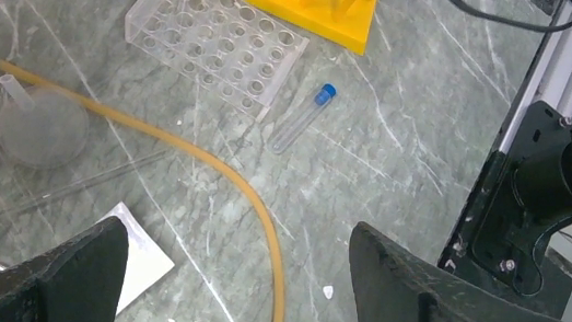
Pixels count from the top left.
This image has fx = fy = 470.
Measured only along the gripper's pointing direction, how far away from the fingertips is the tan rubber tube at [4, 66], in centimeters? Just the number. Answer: 20.7
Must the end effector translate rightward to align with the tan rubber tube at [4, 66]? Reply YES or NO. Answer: NO.
